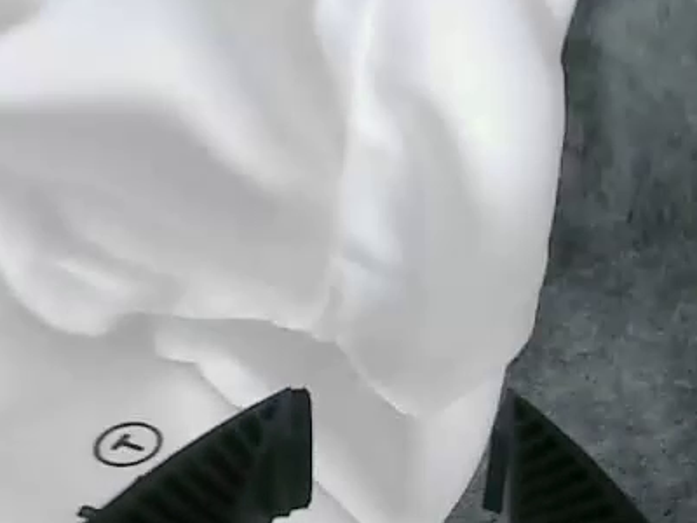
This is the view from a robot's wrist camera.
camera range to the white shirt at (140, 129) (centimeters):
17.2
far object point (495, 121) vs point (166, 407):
point (166, 407)
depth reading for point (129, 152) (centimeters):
17.4
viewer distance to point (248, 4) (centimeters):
16.5
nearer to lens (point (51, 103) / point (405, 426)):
point (51, 103)
